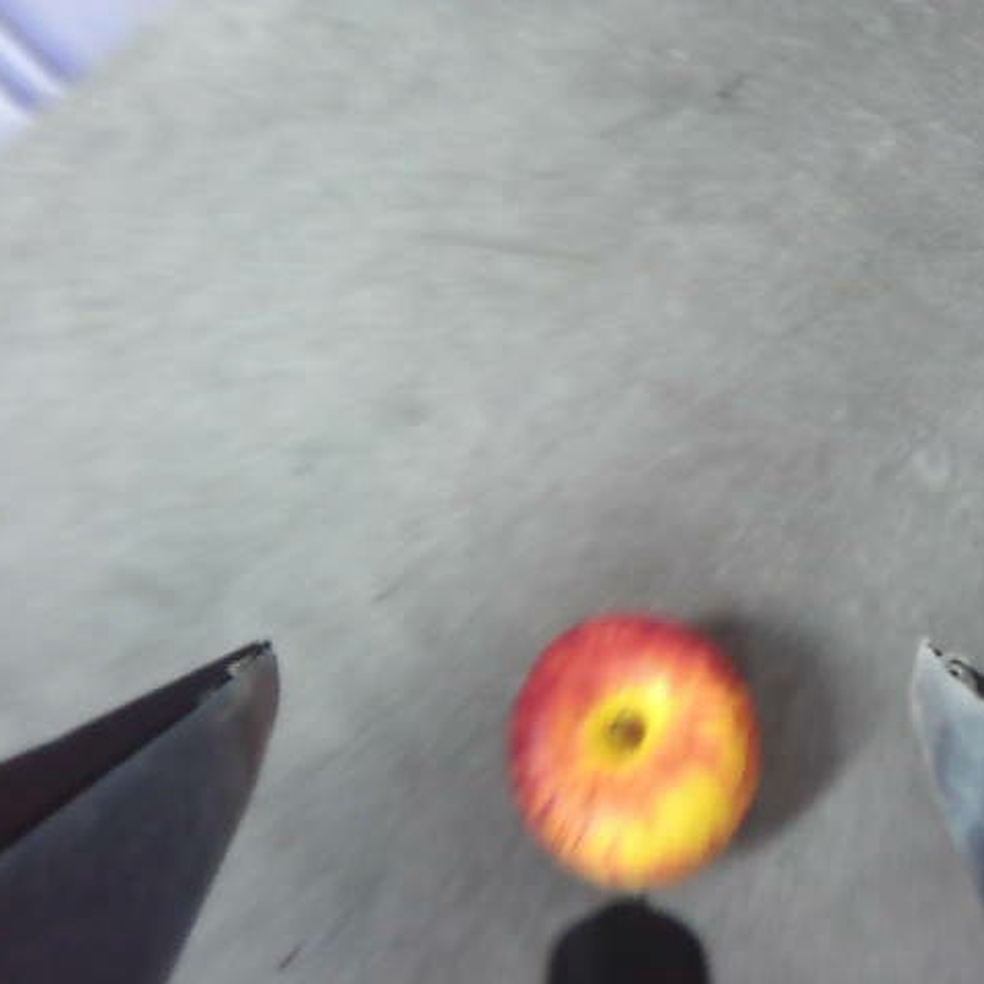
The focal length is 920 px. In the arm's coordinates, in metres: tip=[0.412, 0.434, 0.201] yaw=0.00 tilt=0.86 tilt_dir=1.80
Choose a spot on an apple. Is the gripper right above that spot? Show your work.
Apple: pixel (634, 736)
Spot straight below the gripper: (729, 789)
Gap right in the picture ≈ -0.024 m
Gap up in the picture ≈ 0.013 m
Picture right, in the arm's axes = (cos(yaw), sin(yaw)) = (cos(0.00), sin(0.00)) = (1.000, 0.000)
Picture up, in the arm's axes = (-sin(yaw), cos(yaw)) = (0.000, 1.000)
Move = gap right × picture right + gap up × picture up = -0.024 × (1.000, 0.000) + 0.013 × (0.000, 1.000) = (-0.024, 0.013) m
New position = tip + move = (0.412, 0.434) + (-0.024, 0.013) = (0.388, 0.447) m
Length of the move = √((-0.024)² + 0.013²) = 0.027 m
Lined up (within 0.02 m)? 0.027 ≥ 0.02, so no
